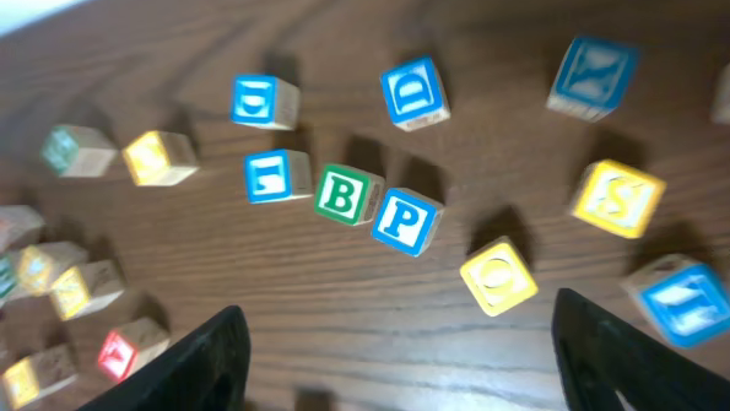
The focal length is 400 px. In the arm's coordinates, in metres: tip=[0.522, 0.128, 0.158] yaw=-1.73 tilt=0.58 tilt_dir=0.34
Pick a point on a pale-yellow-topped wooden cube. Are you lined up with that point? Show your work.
Pale-yellow-topped wooden cube: at (160, 155)
Spot straight below the gripper: (458, 269)
Offset right in the image ≈ -0.201 m
Offset up in the image ≈ 0.069 m
Image right, in the arm's axes = (cos(yaw), sin(yaw)) = (cos(-1.73), sin(-1.73)) = (-0.159, -0.987)
Image up, in the arm's axes = (-sin(yaw), cos(yaw)) = (0.987, -0.159)
Move = offset right · image right + offset up · image up = -0.201 · (-0.159, -0.987) + 0.069 · (0.987, -0.159) = (0.100, 0.187) m
Target = tip + move = (0.522, 0.128) + (0.100, 0.187) = (0.622, 0.315) m
Distance to move = √(0.100² + 0.187²) = 0.212 m
Lined up (within 0.02 m)? 0.212 ≥ 0.02, so no
